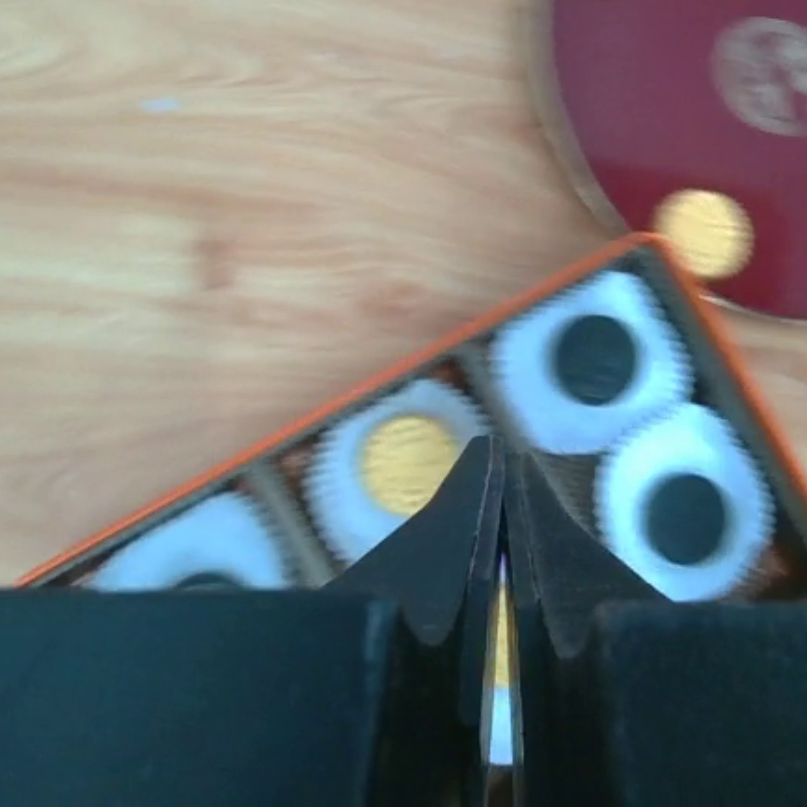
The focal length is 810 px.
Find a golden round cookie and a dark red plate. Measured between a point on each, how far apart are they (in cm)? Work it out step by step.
Golden round cookie: pixel (701, 220), depth ≈ 42.5 cm
Dark red plate: pixel (729, 56), depth ≈ 45.7 cm
Gap across the image ≈ 10.2 cm
Depth gap = 45.7 - 42.5 = 3.2 cm
Straight-line distance = √(gap across the image² + depth gap²) = √(10.2² + 3.2²) = 10.7 cm
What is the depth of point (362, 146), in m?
0.406
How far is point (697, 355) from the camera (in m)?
0.402
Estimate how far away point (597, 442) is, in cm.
40.2
